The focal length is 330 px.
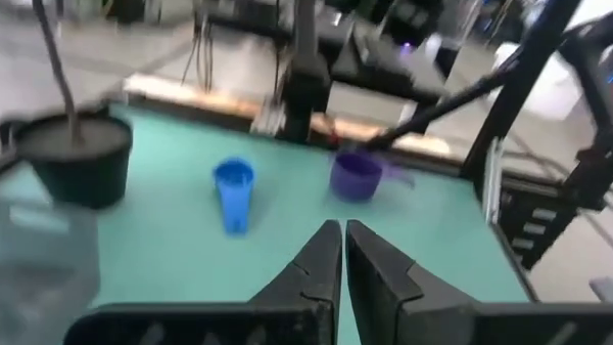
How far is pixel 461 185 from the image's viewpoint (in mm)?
631

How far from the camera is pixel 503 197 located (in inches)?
25.56

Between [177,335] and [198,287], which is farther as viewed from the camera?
[198,287]

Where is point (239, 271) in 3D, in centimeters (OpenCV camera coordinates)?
(-7.7, 11.4, 38.2)

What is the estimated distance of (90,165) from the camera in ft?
1.220

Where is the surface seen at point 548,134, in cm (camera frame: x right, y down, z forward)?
(248.4, -38.8, 332.4)

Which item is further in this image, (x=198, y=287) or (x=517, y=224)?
(x=517, y=224)

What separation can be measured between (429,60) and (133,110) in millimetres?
1014

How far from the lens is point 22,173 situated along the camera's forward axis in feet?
1.471

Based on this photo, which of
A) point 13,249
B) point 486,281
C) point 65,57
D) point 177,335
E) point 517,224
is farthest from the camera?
point 65,57

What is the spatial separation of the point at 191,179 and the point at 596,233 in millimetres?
2549

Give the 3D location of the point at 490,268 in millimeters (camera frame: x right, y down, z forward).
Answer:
(261, 136, 458)

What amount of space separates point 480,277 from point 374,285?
0.447m

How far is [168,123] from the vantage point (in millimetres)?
620

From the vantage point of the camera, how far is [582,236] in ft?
6.473

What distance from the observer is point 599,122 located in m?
0.593

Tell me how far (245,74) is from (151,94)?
2.511m

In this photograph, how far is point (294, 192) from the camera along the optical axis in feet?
1.709

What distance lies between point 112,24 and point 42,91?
6.425ft

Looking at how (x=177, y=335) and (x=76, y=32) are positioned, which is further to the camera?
(x=76, y=32)

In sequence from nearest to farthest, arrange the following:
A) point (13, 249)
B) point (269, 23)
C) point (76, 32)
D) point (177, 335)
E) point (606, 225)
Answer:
point (177, 335) → point (13, 249) → point (269, 23) → point (606, 225) → point (76, 32)

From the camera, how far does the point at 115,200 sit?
17.06 inches

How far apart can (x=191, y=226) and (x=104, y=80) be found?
2.930 m
